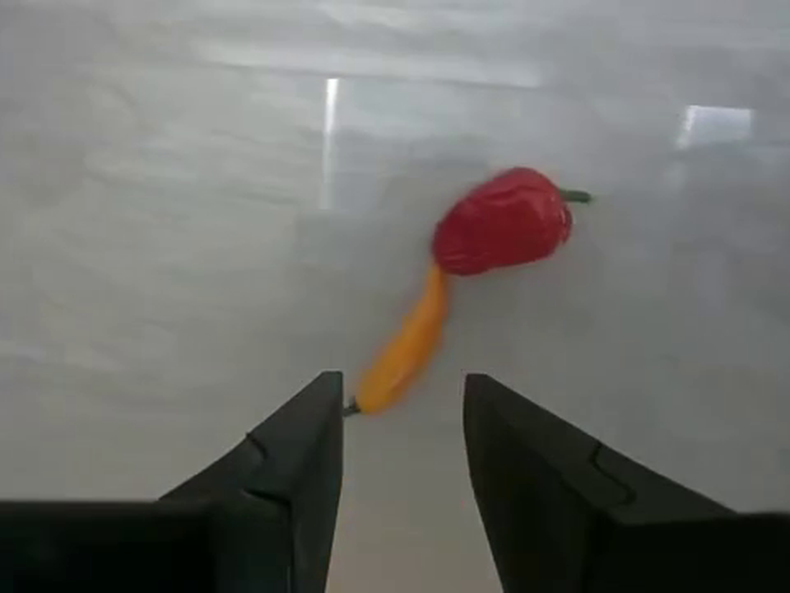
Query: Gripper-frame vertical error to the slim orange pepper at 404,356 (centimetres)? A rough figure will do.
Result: Down: 2 centimetres.
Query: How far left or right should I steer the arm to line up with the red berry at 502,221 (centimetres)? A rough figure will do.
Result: Right: 3 centimetres.
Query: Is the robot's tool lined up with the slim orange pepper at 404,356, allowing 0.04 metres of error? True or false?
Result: True.
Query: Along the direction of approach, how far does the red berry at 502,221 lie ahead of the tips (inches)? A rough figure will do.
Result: About 2 inches.
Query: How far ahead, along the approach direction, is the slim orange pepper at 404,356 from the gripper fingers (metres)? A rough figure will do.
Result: About 0.06 metres.
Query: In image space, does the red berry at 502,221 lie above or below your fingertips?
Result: Above.
